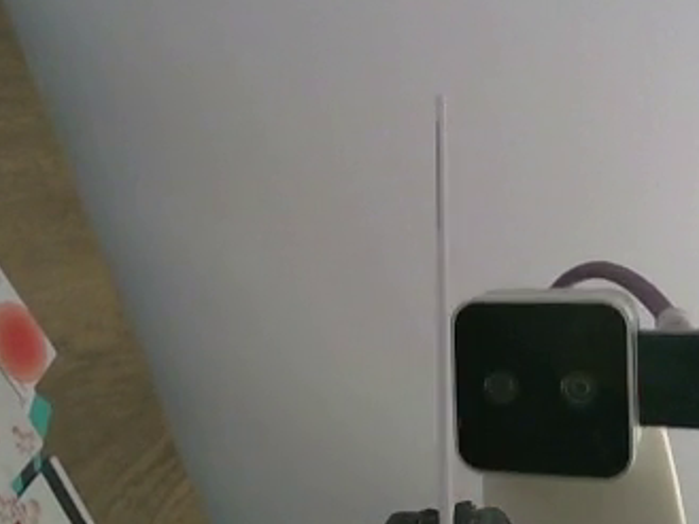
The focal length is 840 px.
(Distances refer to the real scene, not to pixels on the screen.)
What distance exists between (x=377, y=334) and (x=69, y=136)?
30.7cm

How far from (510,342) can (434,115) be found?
1.592 feet

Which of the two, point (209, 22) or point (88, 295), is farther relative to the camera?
point (209, 22)

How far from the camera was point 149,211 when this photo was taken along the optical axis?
72.1 centimetres

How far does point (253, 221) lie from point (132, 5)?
0.662ft

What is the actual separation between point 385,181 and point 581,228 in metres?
0.161

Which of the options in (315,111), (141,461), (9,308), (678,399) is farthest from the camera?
(315,111)

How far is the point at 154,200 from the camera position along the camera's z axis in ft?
2.357

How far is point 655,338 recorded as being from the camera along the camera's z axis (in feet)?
0.608

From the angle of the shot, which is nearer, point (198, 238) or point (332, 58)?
point (332, 58)

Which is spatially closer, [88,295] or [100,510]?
[100,510]

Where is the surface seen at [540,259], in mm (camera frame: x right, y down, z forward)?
(154, -2, 659)

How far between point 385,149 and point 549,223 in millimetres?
144

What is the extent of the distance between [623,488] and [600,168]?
0.474 meters

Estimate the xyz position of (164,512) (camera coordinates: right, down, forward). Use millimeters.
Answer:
(-137, 188, 643)

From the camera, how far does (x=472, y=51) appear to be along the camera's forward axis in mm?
645

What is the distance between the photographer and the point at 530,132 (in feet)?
2.116

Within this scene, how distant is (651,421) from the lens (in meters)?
0.187

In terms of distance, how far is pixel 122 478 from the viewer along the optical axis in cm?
60.8

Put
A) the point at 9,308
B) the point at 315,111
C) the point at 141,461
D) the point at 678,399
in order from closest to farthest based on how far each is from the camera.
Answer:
the point at 678,399
the point at 9,308
the point at 141,461
the point at 315,111

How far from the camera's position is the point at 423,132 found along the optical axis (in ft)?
2.177

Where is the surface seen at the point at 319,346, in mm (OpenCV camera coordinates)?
(-24, 71, 710)

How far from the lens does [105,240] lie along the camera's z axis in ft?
2.399
